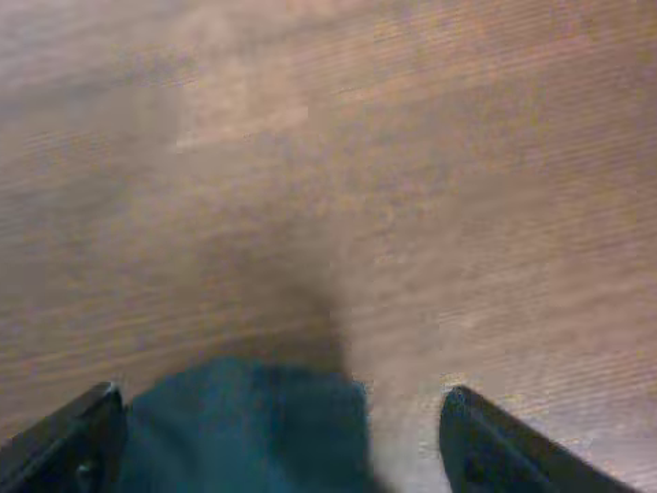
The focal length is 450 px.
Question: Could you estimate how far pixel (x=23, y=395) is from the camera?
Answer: about 13.8 cm

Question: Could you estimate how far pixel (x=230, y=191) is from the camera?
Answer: about 16.6 cm

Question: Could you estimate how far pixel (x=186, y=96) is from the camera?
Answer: about 18.1 cm

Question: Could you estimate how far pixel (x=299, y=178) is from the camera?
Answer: about 16.9 cm

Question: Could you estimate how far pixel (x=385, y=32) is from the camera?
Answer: about 19.5 cm

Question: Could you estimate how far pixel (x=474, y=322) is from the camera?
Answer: about 15.3 cm

